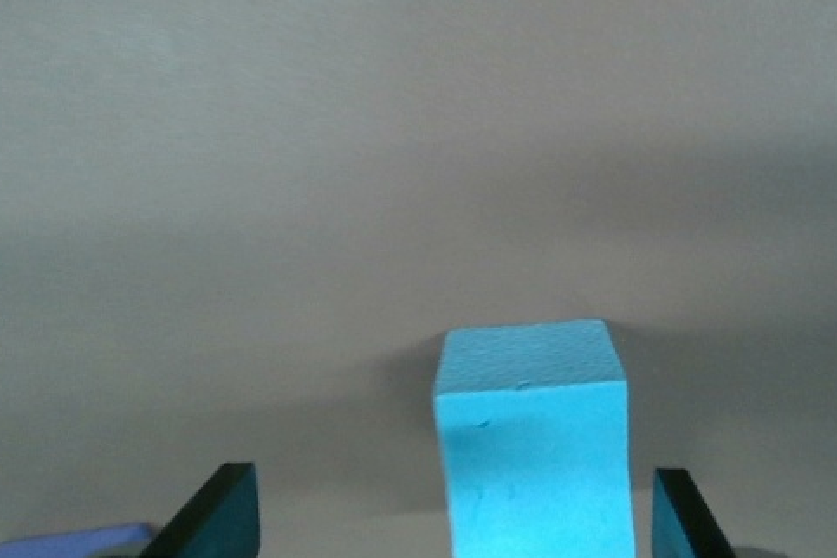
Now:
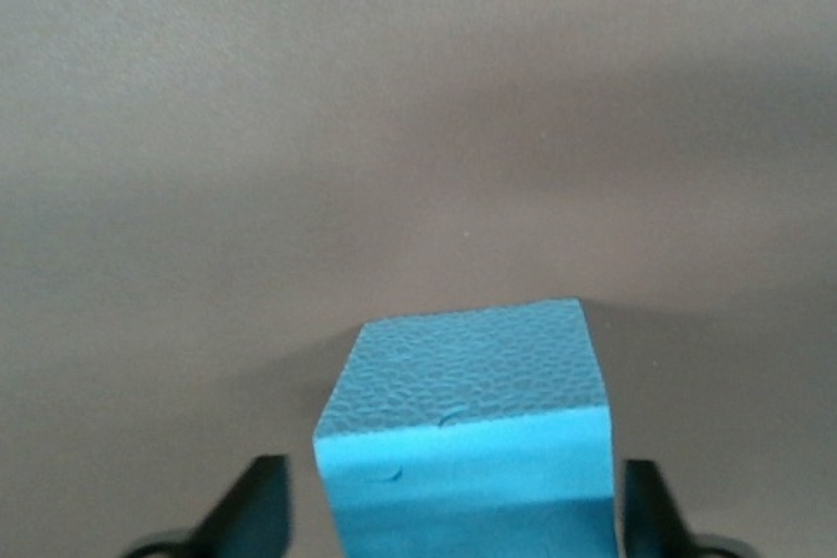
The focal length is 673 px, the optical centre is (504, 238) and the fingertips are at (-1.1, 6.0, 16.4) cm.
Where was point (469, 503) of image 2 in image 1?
[532, 444]
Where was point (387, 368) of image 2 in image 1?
[473, 358]
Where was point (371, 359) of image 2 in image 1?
[460, 352]
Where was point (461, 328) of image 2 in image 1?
[520, 335]
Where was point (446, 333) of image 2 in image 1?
[509, 338]
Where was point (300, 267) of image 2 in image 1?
[405, 288]
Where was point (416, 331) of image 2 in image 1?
[488, 337]
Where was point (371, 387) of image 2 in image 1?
[465, 368]
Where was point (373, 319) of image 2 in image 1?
[455, 328]
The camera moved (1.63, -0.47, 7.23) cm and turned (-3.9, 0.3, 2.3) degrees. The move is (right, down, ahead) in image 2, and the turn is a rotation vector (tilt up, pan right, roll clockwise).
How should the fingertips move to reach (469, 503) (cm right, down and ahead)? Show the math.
Same point in image 1: (532, 444)
Lens distortion: small
With the camera's turn undone = (532, 444) rotated by (3.9, -0.3, -2.3) degrees = (535, 394)
Parallax in y = 394 - 503 = -109 px
Pixels from centre = 394 - 238 = 156 px
Depth = (focal length * move down - pixels from centre * move ahead) / parallax = (673 * (-0.47) - 156 * 7.23) / (-109) = (-316.31 - 1127.88) / (-109) = -1444.19 / (-109) = 13.2 cm
Right of the camera = (x - centre x) * depth / focal length = (469 - 504) * 13.2 / 673 = -0.7 cm
Down from the camera = (y - centre y) * depth / focal length = (503 - 238) * 13.2 / 673 = 5.2 cm
Offset = (right, down, depth) - fingertips = (-0.7, 5.2, 13.2) - (-1.1, 6.0, 16.4) = (0.4, -0.8, -3.2) cm
Between the fingers? maybe
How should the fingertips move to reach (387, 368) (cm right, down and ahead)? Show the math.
Same point in image 1: (473, 358)
Lens distortion: small
With the camera's turn undone = (473, 358) rotated by (3.9, -0.3, -2.3) degrees = (474, 312)
Parallax in x = 474 - 387 = 87 px
Pixels from centre = 474 - 504 = -30 px
Depth = (focal length * move right - pixels from centre * move ahead) / parallax = (673 * 1.63 - (-30) * 7.23) / 87 = (1096.99 - (-216.9)) / 87 = 1313.89 / 87 = 15.1 cm
Right of the camera = (x - centre x) * depth / focal length = (387 - 504) * 15.1 / 673 = -2.6 cm
Down from the camera = (y - centre y) * depth / focal length = (368 - 238) * 15.1 / 673 = 2.9 cm
Offset = (right, down, depth) - fingertips = (-2.6, 2.9, 15.1) - (-1.1, 6.0, 16.4) = (-1.5, -3.1, -1.3) cm
Between the fingers? no
